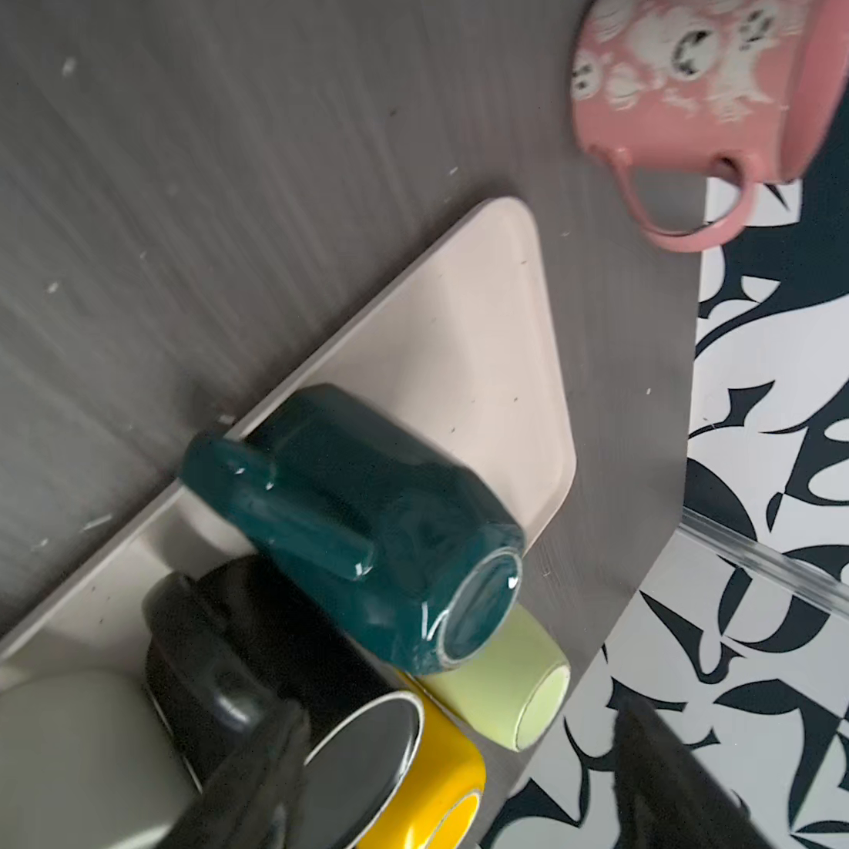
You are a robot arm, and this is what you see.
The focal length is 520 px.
If the only one of the teal mug @ (377, 521) and the light green mug @ (505, 692) left unmoved is the one nearest the lens, is the light green mug @ (505, 692) left unmoved?
(a) yes
(b) no
Answer: b
Suppose the teal mug @ (377, 521) gets carried past the light green mug @ (505, 692) to its far side. Would it go right or left across the image?
(a) left
(b) right
Answer: b
Suppose a bug flipped the camera feed horizontally. Would the teal mug @ (377, 521) then show up to the right or left of the light green mug @ (505, 692)?
(a) right
(b) left
Answer: a
If you cropped rows off the bottom of the photo one at a time, which of the light green mug @ (505, 692) or the teal mug @ (377, 521) would disappear first?
(a) the teal mug
(b) the light green mug
Answer: b
